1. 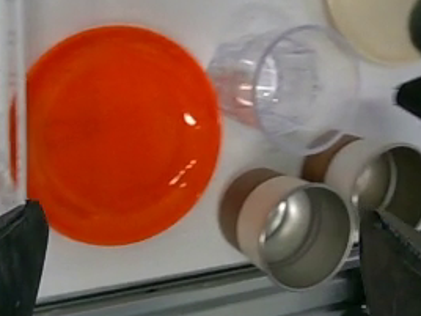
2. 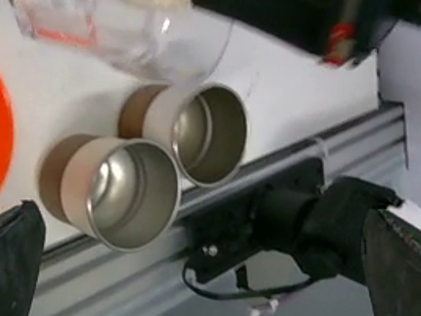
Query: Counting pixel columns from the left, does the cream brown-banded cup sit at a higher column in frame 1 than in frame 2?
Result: yes
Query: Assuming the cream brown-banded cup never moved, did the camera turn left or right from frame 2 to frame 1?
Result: left
